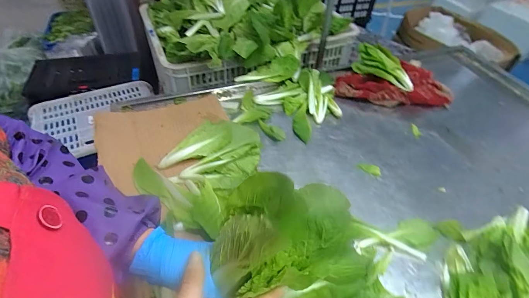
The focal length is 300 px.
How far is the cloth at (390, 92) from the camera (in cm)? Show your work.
Opposite edges: (335, 89), (450, 90)
Real size ≈ 31.1 cm
Size in the image = sqrt((450 - 335)^2 + (90 - 89)^2) = 115 px
Distance from the camera = focal length * real size / size in the image = 300 * 31.1 / 115 = 81.1 cm
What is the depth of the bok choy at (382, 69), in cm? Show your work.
Opposite edges: (351, 64), (413, 87)
Real size ≈ 17.7 cm
Size in the image = sqrt((413 - 351)^2 + (87 - 64)^2) = 66 px
Distance from the camera = focal length * real size / size in the image = 300 * 17.7 / 66 = 80.5 cm
